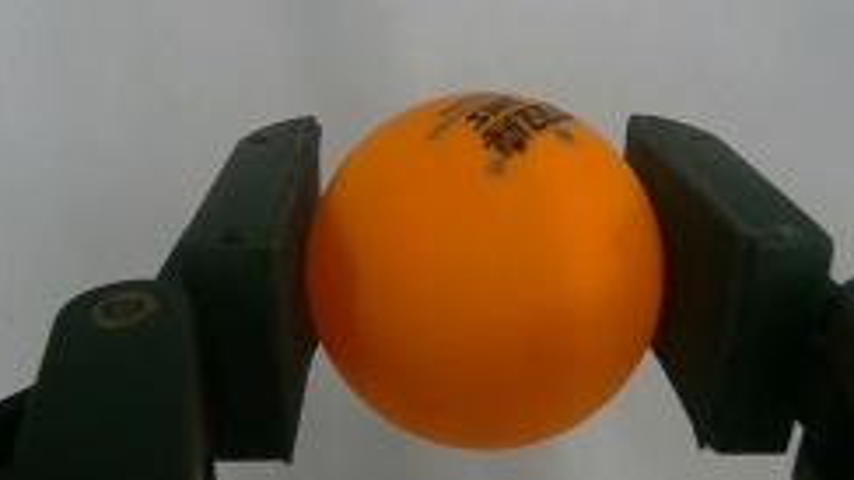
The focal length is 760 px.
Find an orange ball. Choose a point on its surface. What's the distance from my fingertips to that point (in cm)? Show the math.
Where the fingertips would meet: at (479, 240), depth ≈ 11.2 cm
Orange ball: at (484, 271), depth ≈ 8.0 cm
Ahead = object depth - fingertip depth = 8.0 - 11.2 = -3.2 cm
Right of the fingertips ≈ -0.2 cm
Down from the fingertips ≈ 0.1 cm
Distance = √(ahead² + right² + down²) = √((-3.2)² + (-0.2)² + 0.1²) = 3.2 cm
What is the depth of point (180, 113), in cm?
17.3
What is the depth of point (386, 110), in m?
0.17
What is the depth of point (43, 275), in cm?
17.1
